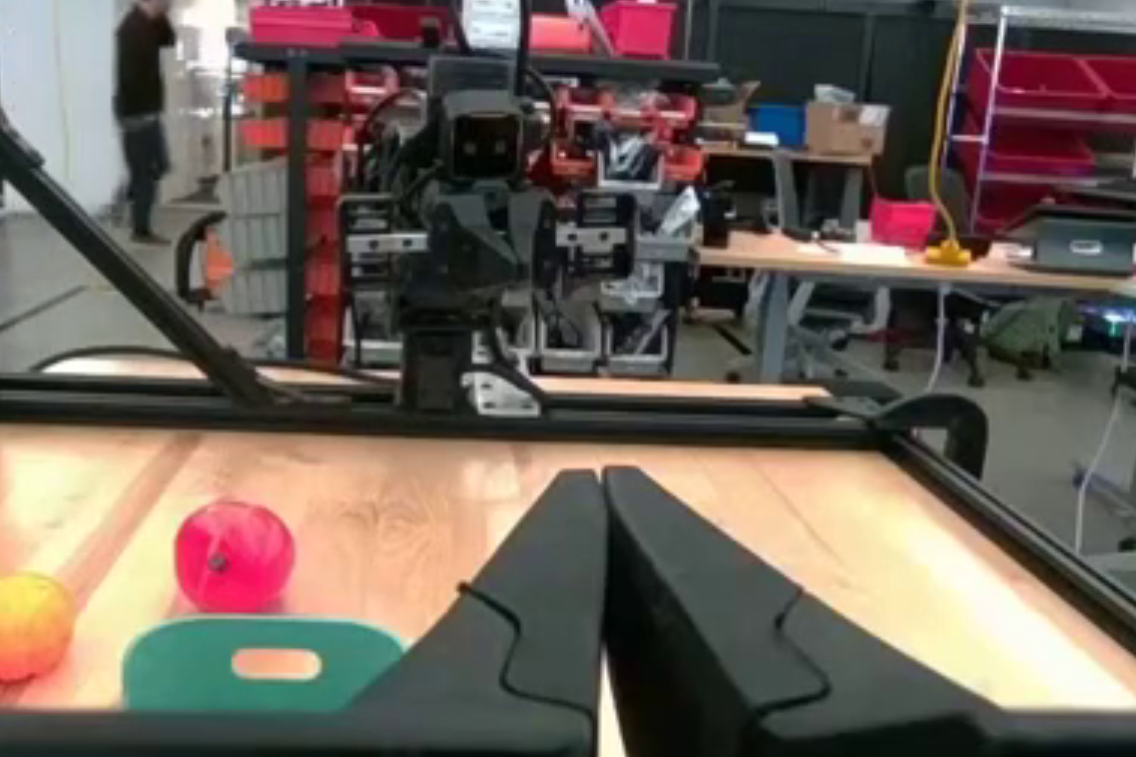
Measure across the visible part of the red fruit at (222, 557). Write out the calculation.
Actual size ≈ 5.8 cm
Endpoints: (175, 557), (293, 557)
Apparent size = 293 - 175 = 118 px
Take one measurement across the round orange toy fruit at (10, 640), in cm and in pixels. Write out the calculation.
Actual size ≈ 4.4 cm
Endpoints: (10, 578), (10, 680)
Apparent size = 680 - 578 = 102 px
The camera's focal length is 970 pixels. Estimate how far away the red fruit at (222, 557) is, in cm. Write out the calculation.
Depth = focal length × actual size / apparent size = 970 × 5.8 / 118 = 47.7 cm
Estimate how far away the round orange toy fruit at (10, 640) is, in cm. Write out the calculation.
Depth = focal length × actual size / apparent size = 970 × 4.4 / 102 = 41.8 cm
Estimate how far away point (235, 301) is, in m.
2.843
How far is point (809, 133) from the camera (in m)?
3.595
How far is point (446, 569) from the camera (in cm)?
54.6
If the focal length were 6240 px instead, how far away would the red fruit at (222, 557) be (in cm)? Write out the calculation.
Depth = focal length × actual size / apparent size = 6240 × 5.8 / 118 = 306.7 cm
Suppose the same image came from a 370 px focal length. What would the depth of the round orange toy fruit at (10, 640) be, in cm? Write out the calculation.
Depth = focal length × actual size / apparent size = 370 × 4.4 / 102 = 16.0 cm
